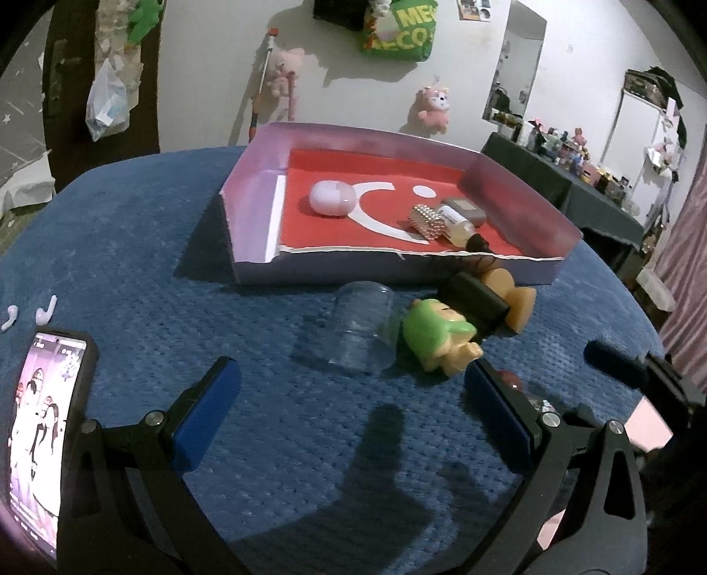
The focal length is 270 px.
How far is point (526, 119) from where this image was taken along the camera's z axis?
3.908 feet

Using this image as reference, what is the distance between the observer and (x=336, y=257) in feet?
0.520

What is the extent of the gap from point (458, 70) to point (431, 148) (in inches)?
47.78

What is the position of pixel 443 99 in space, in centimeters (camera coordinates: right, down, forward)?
(45.9, -89.6, 106.9)

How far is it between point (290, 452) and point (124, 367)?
108mm

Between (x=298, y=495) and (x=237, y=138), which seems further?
(x=237, y=138)

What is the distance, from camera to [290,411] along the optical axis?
12.1 centimetres

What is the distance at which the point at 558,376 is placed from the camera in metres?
0.155

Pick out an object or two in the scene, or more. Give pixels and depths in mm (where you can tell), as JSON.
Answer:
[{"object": "clear cup", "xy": [360, 330]}, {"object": "red-lined tray", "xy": [412, 268], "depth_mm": 178}]

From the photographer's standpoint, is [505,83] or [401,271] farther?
[505,83]

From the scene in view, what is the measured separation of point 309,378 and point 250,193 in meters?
0.184

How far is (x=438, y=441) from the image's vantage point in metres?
0.119

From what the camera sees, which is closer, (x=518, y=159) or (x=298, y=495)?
(x=298, y=495)

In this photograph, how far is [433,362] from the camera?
13.8cm

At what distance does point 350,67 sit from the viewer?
1.000 m

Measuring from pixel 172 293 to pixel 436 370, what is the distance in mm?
181

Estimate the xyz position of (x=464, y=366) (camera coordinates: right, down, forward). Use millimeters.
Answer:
(61, 45, 132)

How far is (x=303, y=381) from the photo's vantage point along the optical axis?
135mm
